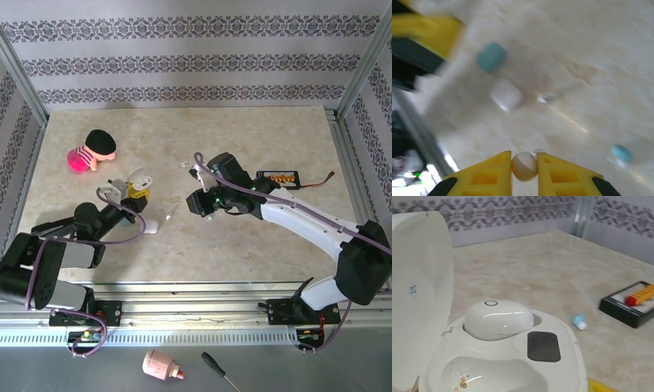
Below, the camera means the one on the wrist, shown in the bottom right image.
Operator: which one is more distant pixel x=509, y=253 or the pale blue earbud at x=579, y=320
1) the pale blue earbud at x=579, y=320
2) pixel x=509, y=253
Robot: 2
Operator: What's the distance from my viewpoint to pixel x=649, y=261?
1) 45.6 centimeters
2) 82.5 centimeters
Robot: 2
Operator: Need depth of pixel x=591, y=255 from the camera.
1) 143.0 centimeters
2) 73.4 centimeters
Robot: 2
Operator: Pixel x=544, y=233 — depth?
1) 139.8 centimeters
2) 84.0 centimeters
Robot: 2
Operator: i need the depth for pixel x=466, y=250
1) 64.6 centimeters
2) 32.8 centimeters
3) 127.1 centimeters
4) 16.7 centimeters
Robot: 1
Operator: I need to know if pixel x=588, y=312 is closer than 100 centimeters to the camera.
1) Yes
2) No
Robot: 1
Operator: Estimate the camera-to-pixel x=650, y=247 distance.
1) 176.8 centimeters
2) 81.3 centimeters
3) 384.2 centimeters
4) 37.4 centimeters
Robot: 2
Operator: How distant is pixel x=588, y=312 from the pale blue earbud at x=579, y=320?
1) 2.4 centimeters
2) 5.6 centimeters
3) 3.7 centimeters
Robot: 2
